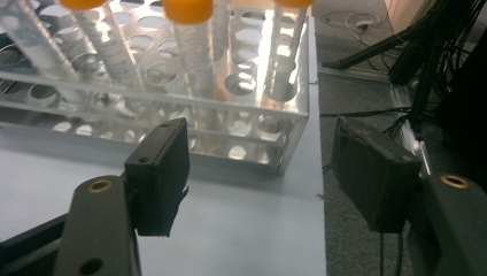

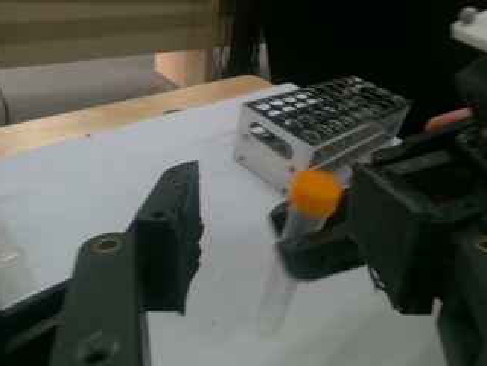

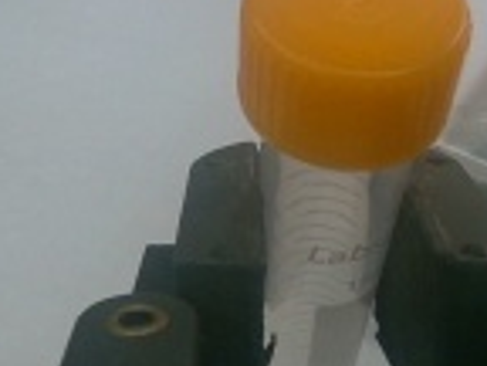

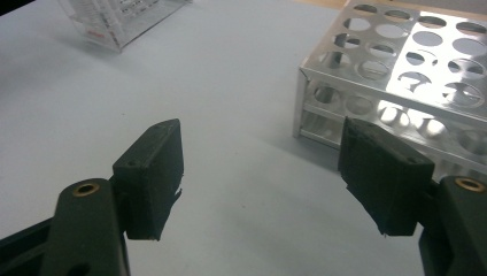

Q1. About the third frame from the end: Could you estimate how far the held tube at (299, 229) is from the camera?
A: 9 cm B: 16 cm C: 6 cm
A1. B

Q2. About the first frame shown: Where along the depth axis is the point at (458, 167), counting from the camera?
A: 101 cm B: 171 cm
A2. A

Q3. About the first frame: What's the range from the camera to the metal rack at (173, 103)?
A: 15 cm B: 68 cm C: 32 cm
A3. A

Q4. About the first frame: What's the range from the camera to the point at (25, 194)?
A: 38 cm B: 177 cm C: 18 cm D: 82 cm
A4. C

